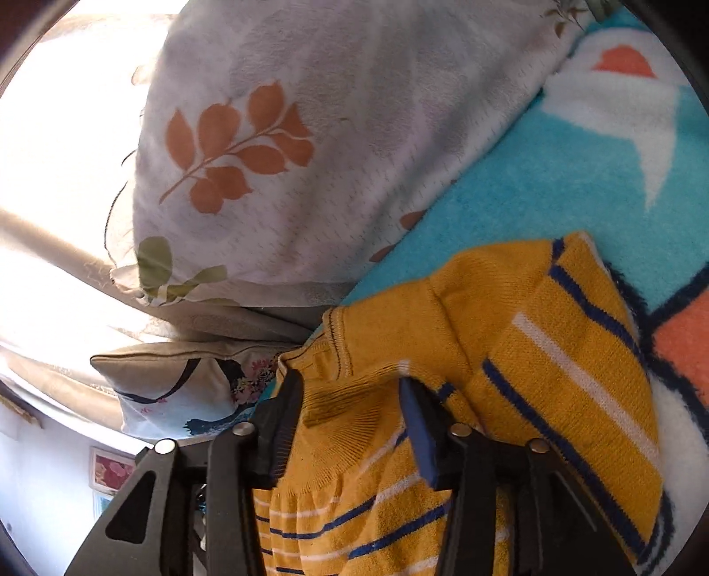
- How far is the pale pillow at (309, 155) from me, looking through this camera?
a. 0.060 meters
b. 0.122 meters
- b
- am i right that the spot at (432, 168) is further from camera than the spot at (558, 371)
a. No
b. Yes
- b
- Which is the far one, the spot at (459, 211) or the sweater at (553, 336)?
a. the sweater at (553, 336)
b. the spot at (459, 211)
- b
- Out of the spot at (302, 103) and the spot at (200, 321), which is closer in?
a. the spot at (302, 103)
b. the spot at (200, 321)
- a
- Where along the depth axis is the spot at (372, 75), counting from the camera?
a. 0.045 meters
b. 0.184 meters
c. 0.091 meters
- c
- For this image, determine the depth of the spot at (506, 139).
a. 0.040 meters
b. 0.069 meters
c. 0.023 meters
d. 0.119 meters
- d
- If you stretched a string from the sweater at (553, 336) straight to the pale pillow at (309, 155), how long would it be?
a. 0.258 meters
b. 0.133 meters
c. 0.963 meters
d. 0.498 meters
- b
